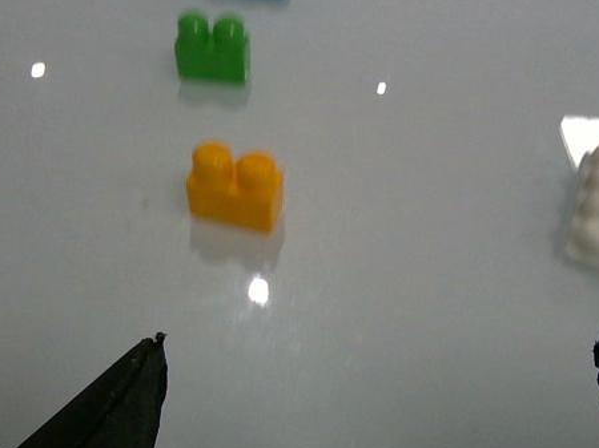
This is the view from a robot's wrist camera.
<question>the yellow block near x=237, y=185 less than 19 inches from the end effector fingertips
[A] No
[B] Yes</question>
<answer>B</answer>
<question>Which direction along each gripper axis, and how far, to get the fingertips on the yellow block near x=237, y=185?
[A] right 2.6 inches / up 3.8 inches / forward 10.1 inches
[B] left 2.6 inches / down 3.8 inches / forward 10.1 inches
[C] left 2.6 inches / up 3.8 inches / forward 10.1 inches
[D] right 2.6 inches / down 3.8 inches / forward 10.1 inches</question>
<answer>B</answer>
